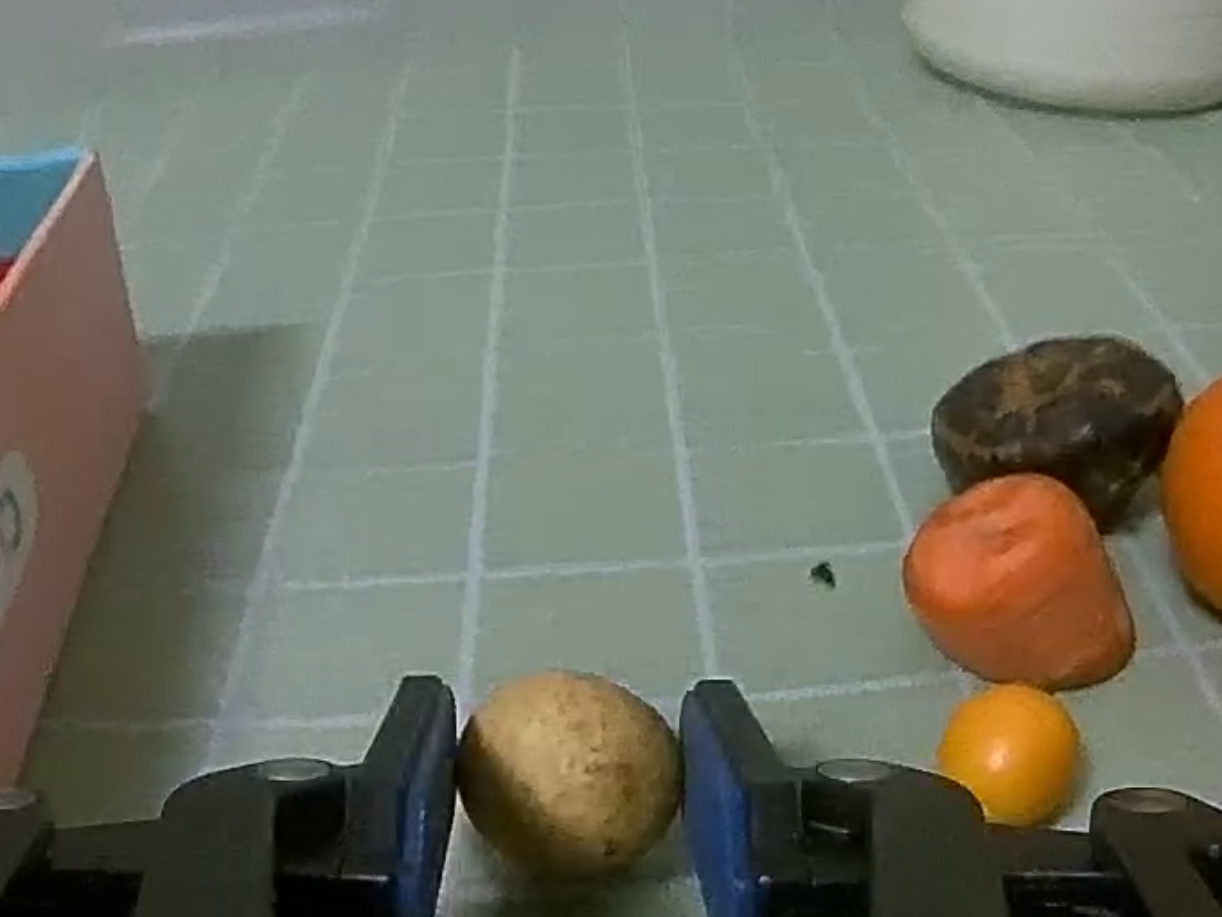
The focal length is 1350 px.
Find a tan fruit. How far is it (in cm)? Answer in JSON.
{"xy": [568, 777], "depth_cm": 14.2}
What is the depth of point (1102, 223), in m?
0.330
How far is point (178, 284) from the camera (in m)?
0.340
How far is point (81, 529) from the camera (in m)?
0.228
